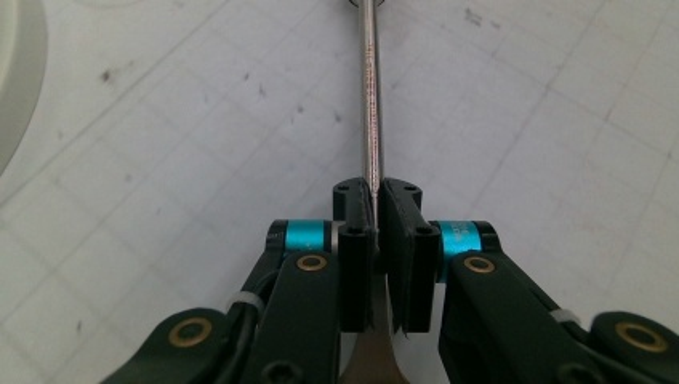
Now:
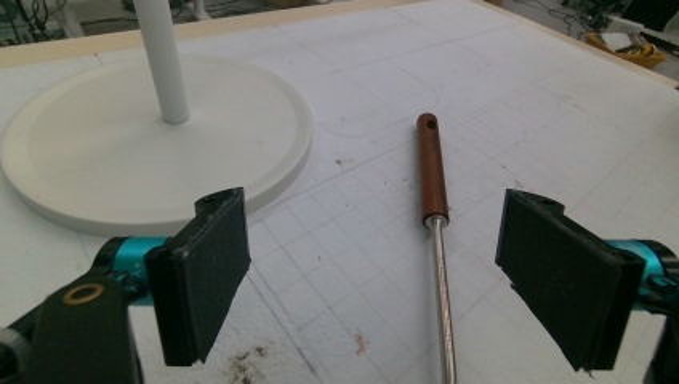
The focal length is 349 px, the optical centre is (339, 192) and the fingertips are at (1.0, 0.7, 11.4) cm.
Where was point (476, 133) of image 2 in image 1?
out of view
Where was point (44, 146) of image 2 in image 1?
out of view
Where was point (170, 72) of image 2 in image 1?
out of view
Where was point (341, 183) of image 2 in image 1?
[115, 126]
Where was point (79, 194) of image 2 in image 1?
out of view
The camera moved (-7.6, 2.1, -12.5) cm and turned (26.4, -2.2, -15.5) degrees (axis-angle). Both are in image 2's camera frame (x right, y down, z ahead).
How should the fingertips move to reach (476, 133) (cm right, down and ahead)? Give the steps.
In image 1: out of view, so can't triangulate
Depth by eye ≈ 32.3 cm
Right of the camera = (x - centre x) × depth / focal length = (476 - 339) × 32.3 / 349 = 12.7 cm
Down from the camera = (y - centre y) × depth / focal length = (133 - 192) × 32.3 / 349 = -5.5 cm
Offset = (right, down, depth) - fingertips = (12.7, -5.5, 32.3) - (1.0, 0.7, 11.4) = (11.7, -6.2, 20.9) cm
If I closed now, would that point be between the fingertips? no
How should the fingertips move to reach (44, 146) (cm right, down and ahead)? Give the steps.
In image 1: out of view, so can't triangulate
Depth by eye ≈ 22.9 cm
Right of the camera ≈ -19.7 cm
Down from the camera ≈ -3.0 cm
Offset = (right, down, depth) - fingertips = (-19.7, -3.0, 22.9) - (1.0, 0.7, 11.4) = (-20.7, -3.7, 11.5) cm
If I closed now, would that point be between the fingertips? no
